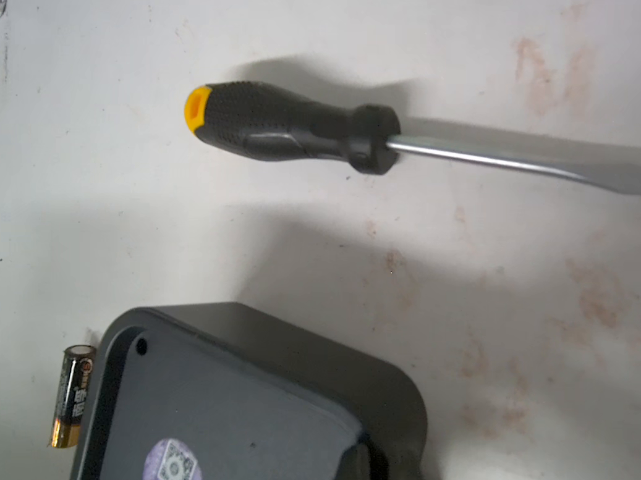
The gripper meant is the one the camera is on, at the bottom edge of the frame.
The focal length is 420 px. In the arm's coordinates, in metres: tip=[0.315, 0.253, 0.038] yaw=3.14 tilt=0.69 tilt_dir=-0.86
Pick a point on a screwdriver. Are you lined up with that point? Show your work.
Screwdriver: pixel (306, 127)
Going straight down, the gripper lands at: (422, 424)
Gap right in the picture ≈ -0.032 m
Gap up in the picture ≈ 0.083 m
Picture right, in the arm's axes = (cos(yaw), sin(yaw)) = (cos(3.14), sin(3.14)) = (-1.000, 0.002)
Picture up, in the arm's axes = (-sin(yaw), cos(yaw)) = (-0.002, -1.000)
Move = gap right * picture right + gap up * picture up = -0.032 * (-1.000, 0.002) + 0.083 * (-0.002, -1.000) = (0.032, -0.083) m
Goal = tip + move = (0.315, 0.253) + (0.032, -0.083) = (0.347, 0.170) m
Length of the move = sqrt(0.032^2 + (-0.083)^2) = 0.089 m
Lined up (within 0.02 m)? 0.089 >= 0.02, so no
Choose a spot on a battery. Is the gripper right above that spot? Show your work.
Battery: pixel (70, 397)
Going straight down, the gripper lands at: (422, 424)
Gap right in the picture ≈ -0.186 m
Gap up in the picture ≈ -0.021 m, after correcting for the viewing angle (in raw pixels, the point is above the landing spot)
Picture right, in the arm's axes = (cos(yaw), sin(yaw)) = (cos(3.14), sin(3.14)) = (-1.000, 0.002)
Picture up, in the arm's axes = (-sin(yaw), cos(yaw)) = (-0.002, -1.000)
Move = gap right * picture right + gap up * picture up = -0.186 * (-1.000, 0.002) + (-0.021) * (-0.002, -1.000) = (0.186, 0.021) m
Goal = tip + move = (0.315, 0.253) + (0.186, 0.021) = (0.501, 0.274) m
Length of the move = sqrt(0.186^2 + 0.021^2) = 0.187 m
Lined up (within 0.02 m)? 0.187 >= 0.02, so no
